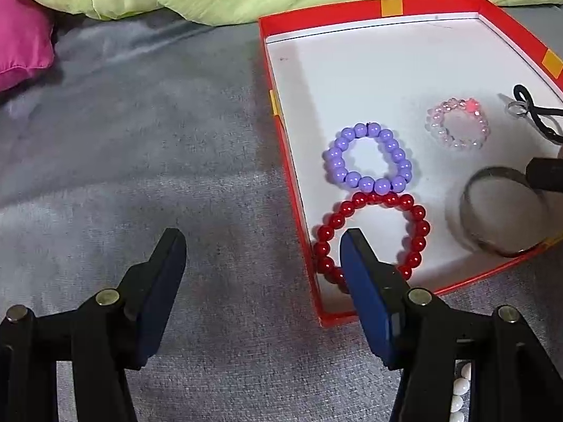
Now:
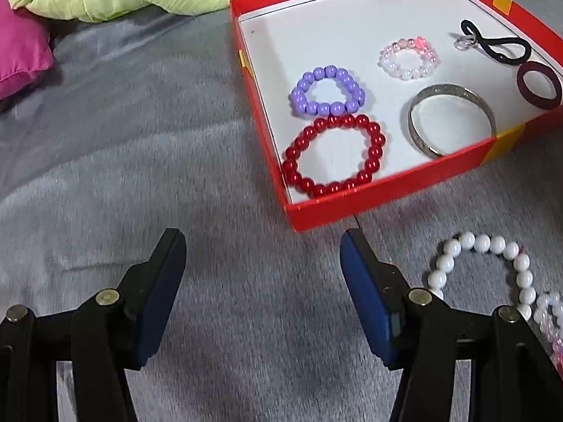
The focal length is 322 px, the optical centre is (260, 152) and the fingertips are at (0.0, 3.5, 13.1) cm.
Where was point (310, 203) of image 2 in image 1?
[342, 300]
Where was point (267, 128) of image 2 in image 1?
[297, 193]
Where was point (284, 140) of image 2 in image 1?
[315, 212]
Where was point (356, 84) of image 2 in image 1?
[402, 152]
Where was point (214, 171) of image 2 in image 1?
[231, 234]
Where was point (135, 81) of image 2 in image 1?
[143, 99]
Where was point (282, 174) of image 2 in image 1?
[311, 257]
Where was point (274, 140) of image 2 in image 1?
[304, 210]
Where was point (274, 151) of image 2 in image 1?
[304, 224]
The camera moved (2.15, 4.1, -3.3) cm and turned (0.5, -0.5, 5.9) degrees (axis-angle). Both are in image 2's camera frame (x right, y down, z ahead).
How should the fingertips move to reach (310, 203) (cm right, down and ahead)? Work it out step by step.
In image 1: (342, 300)
Lens distortion: too large to triangulate
Depth ≈ 15.2 cm
Right of the camera = (x − centre x) × depth / focal length = (310 − 260) × 15.2 / 322 = 2.4 cm
Down from the camera = (y − centre y) × depth / focal length = (203 − 152) × 15.2 / 322 = 2.4 cm
Offset = (right, down, depth) − fingertips = (2.4, 2.4, 15.2) − (0.0, 3.5, 13.1) = (2.4, -1.1, 2.1) cm
Would the fingertips close on that exact spot? no
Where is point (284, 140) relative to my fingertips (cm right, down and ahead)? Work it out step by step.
In image 1: (315, 212)
Lens distortion: small
Corrected for the turn = (315, 212) rotated by (-0.5, 0.5, -5.9) degrees = (324, 209)
Parallax in y = 209 − 140 = 69 px
Pixels from centre = 209 − 152 = 57 px
Depth = (focal length × move down − pixels from centre × move ahead) / parallax = (322 × 4.1 − 57 × (-3.3)) / 69 = (1320.2 − (-188.1)) / 69 = 1508.3 / 69 = 21.9 cm
Right of the camera = (x − centre x) × depth / focal length = (284 − 260) × 21.9 / 322 = 1.6 cm
Down from the camera = (y − centre y) × depth / focal length = (140 − 152) × 21.9 / 322 = -0.8 cm
Offset = (right, down, depth) − fingertips = (1.6, -0.8, 21.9) − (0.0, 3.5, 13.1) = (1.6, -4.3, 8.8) cm
Would the fingertips close on that exact spot? no
